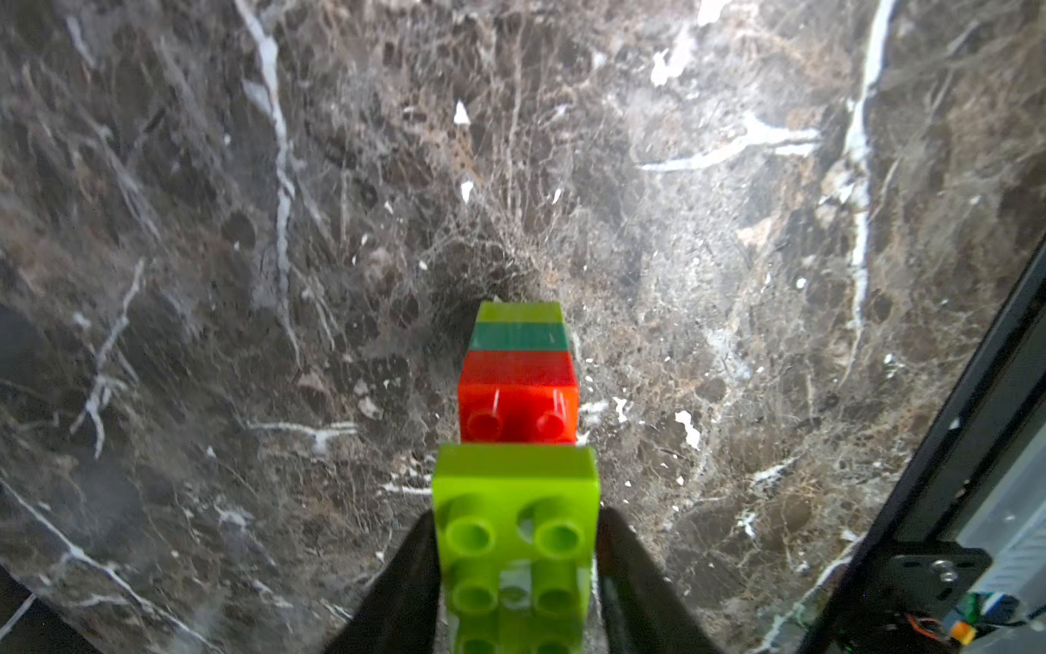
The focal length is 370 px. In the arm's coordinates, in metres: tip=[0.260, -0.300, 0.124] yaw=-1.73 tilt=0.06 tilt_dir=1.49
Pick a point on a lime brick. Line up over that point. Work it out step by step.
Lime brick: pixel (514, 496)
Where the gripper would land: (514, 525)
Gap right in the image ≈ 0.001 m
Gap up in the image ≈ 0.025 m
Image right, in the arm's axes = (cos(yaw), sin(yaw)) = (cos(-1.73), sin(-1.73)) = (-0.159, -0.987)
Image up, in the arm's axes = (-sin(yaw), cos(yaw)) = (0.987, -0.159)
Move = gap right × image right + gap up × image up = 0.001 × (-0.159, -0.987) + 0.025 × (0.987, -0.159) = (0.025, -0.005) m
Target = tip + move = (0.260, -0.300) + (0.025, -0.005) = (0.285, -0.305) m
Length of the move = √(0.025² + (-0.005)²) = 0.025 m
Lined up before the move (within 0.02 m)? 0.025 ≥ 0.02, so no
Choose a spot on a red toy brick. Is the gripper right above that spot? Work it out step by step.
Red toy brick: pixel (517, 389)
Where the gripper would land: (514, 525)
Gap right in the image ≈ 0.000 m
Gap up in the image ≈ 0.025 m
Image right, in the arm's axes = (cos(yaw), sin(yaw)) = (cos(-1.73), sin(-1.73)) = (-0.159, -0.987)
Image up, in the arm's axes = (-sin(yaw), cos(yaw)) = (0.987, -0.159)
Move = gap right × image right + gap up × image up = 0.000 × (-0.159, -0.987) + 0.025 × (0.987, -0.159) = (0.025, -0.004) m
Target = tip + move = (0.260, -0.300) + (0.025, -0.004) = (0.285, -0.304) m
Length of the move = √(0.025² + (-0.004)²) = 0.025 m
Lined up (within 0.02 m)? 0.025 ≥ 0.02, so no
